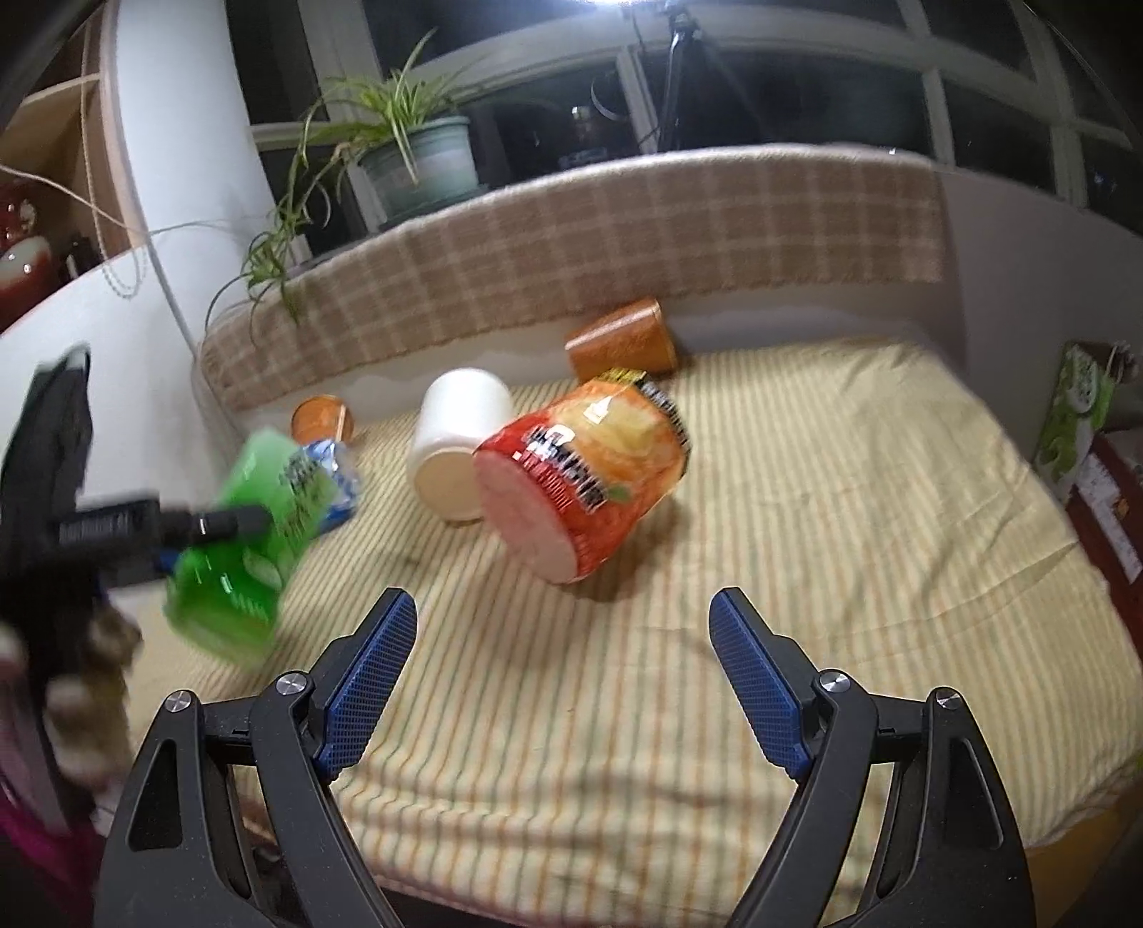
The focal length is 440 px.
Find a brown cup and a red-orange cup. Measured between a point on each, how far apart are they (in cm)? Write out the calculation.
Brown cup: at (621, 343), depth ≈ 34.3 cm
Red-orange cup: at (592, 470), depth ≈ 18.7 cm
Offset in the image plane ≈ 11.0 cm
Depth offset = 34.3 - 18.7 = 15.6 cm
Straight-line distance = sqrt(offset in the image plane^2 + depth offset^2) = sqrt(11.0^2 + 15.6^2) = 19.1 cm
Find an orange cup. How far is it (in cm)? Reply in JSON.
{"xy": [321, 422], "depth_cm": 37.4}
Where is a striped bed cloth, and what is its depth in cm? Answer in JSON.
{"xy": [821, 536], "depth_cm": 20.0}
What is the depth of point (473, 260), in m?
0.36
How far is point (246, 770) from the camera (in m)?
0.15
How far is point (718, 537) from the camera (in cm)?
22.3
